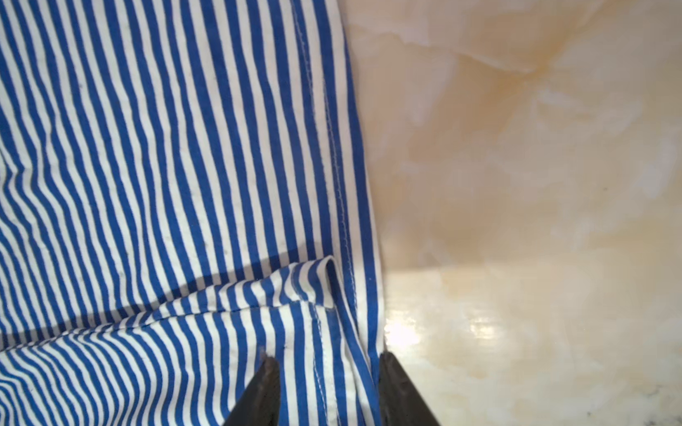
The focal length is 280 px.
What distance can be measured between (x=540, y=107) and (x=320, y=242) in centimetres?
9.6

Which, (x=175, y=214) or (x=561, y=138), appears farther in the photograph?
(x=175, y=214)

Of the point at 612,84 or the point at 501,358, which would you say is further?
the point at 501,358

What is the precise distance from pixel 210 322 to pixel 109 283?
0.204ft

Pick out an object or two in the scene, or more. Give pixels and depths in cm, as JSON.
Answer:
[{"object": "stitched hem", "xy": [341, 189], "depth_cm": 11.7}]

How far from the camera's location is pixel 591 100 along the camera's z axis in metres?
0.100

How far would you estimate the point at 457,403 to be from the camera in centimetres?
13.1

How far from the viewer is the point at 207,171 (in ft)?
0.407

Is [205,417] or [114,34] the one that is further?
[205,417]

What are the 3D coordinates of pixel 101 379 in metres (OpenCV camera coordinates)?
(-0.145, 0.094, 0.161)

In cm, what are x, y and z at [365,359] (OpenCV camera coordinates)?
(1.1, 6.4, 13.0)

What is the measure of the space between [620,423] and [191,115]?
0.730 feet

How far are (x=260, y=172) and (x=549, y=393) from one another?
0.510 ft

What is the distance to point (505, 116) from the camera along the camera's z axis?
0.104 meters

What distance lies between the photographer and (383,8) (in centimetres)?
10.2

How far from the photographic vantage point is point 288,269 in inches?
4.95

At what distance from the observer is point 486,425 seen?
0.131 m

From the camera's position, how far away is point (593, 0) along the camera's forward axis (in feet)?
0.308
